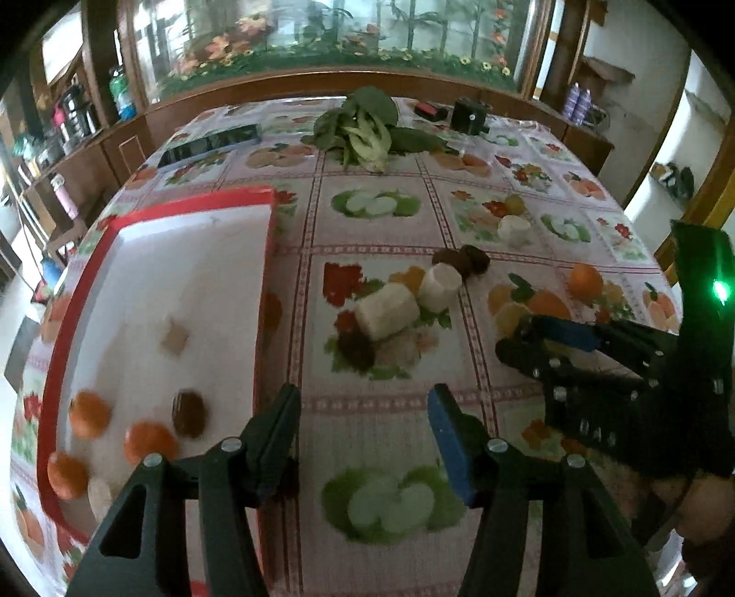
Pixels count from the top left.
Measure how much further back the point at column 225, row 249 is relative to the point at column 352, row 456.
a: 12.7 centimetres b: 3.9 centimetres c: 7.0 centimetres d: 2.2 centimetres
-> c
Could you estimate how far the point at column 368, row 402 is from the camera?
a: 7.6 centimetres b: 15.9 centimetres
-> b
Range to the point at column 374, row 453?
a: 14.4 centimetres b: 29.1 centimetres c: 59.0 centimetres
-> a
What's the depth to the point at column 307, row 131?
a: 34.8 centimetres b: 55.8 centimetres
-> a
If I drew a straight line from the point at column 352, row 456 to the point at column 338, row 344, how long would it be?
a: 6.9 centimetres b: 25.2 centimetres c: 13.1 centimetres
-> a
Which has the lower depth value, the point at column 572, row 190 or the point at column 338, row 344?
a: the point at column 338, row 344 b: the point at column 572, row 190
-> a
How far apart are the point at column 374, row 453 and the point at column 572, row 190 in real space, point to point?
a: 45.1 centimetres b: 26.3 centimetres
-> a
